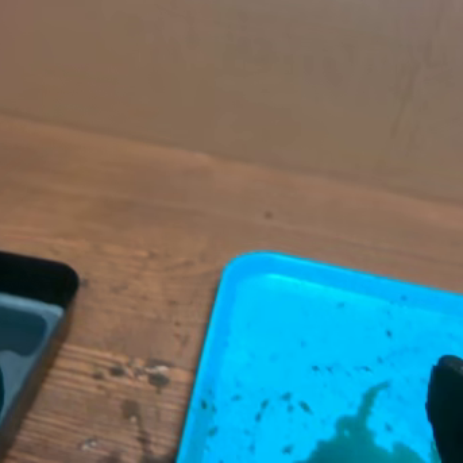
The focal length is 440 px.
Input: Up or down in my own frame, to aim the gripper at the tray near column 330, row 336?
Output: down
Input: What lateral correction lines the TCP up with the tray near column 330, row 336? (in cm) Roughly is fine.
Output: right: 9 centimeters
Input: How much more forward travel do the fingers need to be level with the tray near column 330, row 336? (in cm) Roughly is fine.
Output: approx. 19 centimeters
